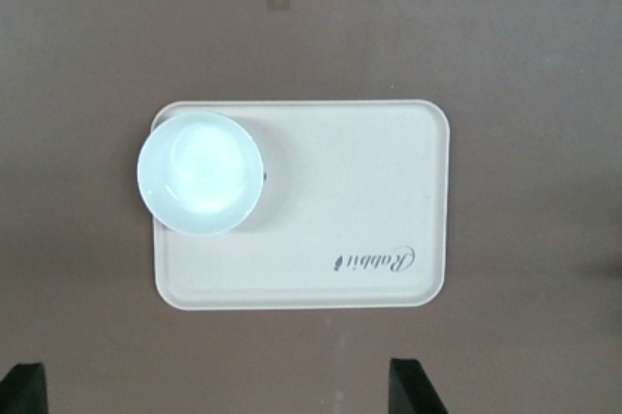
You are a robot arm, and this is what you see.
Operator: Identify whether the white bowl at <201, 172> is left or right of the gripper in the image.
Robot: left
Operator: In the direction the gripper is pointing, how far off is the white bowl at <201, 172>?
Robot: roughly 42.3 centimetres
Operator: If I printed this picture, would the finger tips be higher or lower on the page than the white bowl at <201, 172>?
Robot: lower
